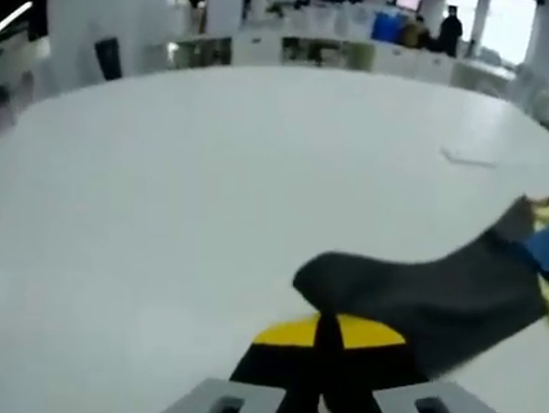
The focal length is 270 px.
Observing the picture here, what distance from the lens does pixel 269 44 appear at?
191.5 cm

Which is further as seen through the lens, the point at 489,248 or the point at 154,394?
the point at 489,248

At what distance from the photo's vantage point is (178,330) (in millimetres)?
214

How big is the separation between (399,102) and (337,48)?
12.258 ft

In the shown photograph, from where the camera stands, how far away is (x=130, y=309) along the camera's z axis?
225mm

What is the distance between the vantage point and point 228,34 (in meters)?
1.91

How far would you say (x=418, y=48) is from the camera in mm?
1893

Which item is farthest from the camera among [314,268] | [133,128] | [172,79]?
[172,79]

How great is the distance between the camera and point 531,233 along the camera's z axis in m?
0.27

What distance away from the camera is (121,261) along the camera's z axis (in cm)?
26.8

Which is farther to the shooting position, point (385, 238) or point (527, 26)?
point (527, 26)

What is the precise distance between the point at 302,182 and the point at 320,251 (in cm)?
12.0

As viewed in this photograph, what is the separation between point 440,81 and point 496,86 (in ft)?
1.81

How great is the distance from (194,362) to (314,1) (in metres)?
6.97

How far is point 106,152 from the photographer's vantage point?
0.45 meters

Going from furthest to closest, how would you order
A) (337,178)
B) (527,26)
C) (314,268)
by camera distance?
(527,26) → (337,178) → (314,268)

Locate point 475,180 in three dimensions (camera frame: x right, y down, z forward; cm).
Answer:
(33.8, -4.4, 37.3)

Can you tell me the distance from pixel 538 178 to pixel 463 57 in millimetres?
2630

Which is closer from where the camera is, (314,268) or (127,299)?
(314,268)

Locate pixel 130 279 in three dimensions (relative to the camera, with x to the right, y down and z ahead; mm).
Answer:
(-154, 75, 251)

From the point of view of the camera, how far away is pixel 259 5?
14.923 feet

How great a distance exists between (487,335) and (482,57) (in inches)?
181.55

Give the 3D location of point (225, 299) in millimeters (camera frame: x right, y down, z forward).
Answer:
(-47, 84, 238)
